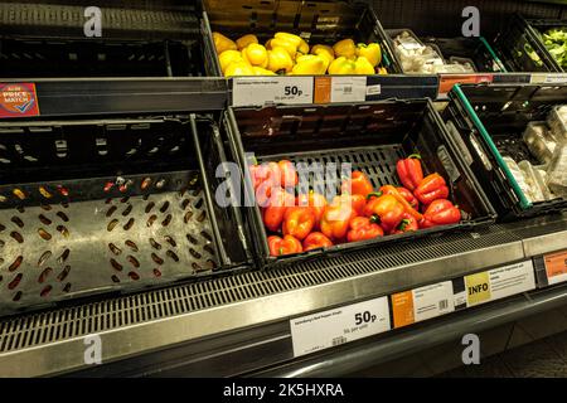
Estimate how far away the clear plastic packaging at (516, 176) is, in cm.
194.1
